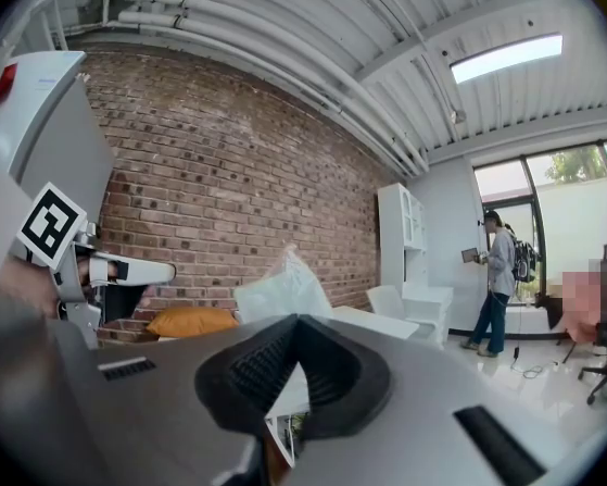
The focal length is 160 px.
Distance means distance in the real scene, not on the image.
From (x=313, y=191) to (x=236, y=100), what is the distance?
87.4 centimetres

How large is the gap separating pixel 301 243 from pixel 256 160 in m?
0.62

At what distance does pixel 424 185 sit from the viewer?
2.35 meters

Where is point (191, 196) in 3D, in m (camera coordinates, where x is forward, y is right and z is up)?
(0.720, -0.572, 0.235)

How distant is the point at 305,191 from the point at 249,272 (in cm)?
68.6

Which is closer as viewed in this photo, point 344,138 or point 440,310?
point 440,310

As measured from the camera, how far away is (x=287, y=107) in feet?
3.65

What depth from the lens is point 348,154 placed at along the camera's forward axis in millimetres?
1534

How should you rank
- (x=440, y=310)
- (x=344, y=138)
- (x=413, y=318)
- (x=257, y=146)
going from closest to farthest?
1. (x=257, y=146)
2. (x=440, y=310)
3. (x=413, y=318)
4. (x=344, y=138)

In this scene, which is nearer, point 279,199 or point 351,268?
point 279,199

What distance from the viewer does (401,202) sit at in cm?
149.0

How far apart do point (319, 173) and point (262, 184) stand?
533 mm

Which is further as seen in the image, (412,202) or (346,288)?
(412,202)

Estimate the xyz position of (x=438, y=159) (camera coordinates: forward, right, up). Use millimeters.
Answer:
(2065, 2223, 1346)

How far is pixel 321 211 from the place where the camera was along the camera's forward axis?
4.092 ft

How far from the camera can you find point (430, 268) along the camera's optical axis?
7.269 feet

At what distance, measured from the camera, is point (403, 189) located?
1570mm

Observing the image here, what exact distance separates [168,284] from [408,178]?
3447 millimetres

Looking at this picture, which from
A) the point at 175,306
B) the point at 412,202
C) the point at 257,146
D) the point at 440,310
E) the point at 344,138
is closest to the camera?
the point at 175,306

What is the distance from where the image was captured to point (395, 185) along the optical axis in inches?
60.33

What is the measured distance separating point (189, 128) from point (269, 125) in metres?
0.55

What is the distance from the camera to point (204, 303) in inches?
29.01

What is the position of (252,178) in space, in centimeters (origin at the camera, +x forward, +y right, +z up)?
(92.5, -30.9, 38.8)
